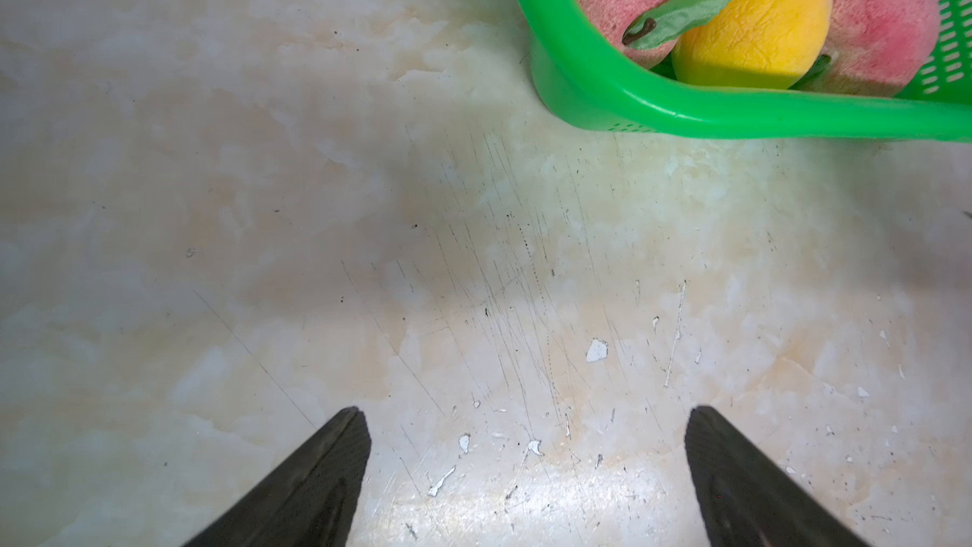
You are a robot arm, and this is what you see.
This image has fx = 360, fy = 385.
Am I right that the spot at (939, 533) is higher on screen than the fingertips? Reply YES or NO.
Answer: NO.
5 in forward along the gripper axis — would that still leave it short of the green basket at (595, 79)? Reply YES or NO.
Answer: NO.
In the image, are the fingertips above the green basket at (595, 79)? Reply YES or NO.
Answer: NO.
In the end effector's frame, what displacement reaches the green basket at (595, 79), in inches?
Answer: Move 0.9 in right, 3.0 in up and 2.0 in forward.
